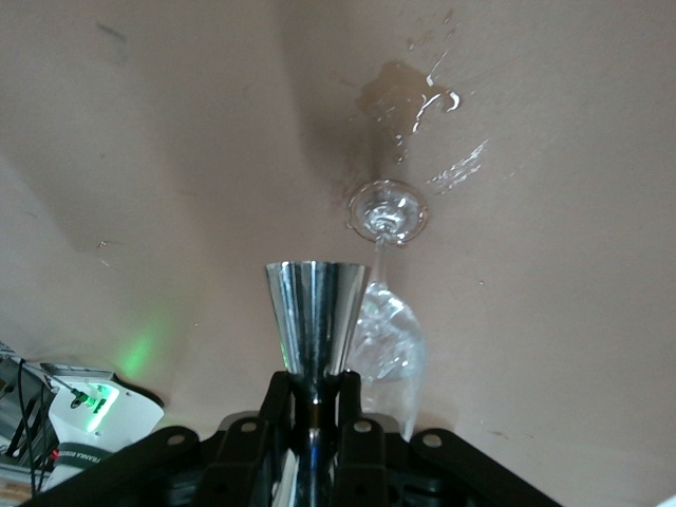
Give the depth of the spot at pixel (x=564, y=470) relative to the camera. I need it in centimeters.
About 69 cm
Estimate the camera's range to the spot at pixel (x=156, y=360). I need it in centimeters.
About 66 cm
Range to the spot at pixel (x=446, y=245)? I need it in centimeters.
About 37 cm
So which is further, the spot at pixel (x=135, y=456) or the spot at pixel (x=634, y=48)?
The spot at pixel (x=634, y=48)
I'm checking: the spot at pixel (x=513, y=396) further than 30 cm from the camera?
Yes
